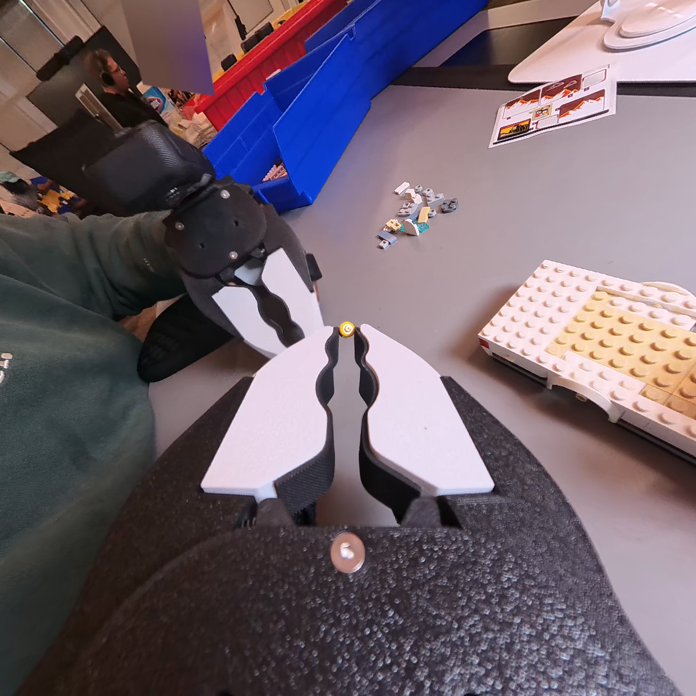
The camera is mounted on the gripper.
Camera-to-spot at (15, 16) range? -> That's 410.1 centimetres.
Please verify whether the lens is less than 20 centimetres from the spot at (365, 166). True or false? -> False.
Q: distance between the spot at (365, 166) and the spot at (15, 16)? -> They're about 741.9 centimetres apart.
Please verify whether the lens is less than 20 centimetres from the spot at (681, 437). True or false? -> True.
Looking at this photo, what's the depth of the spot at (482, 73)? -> Depth: 39.3 centimetres.
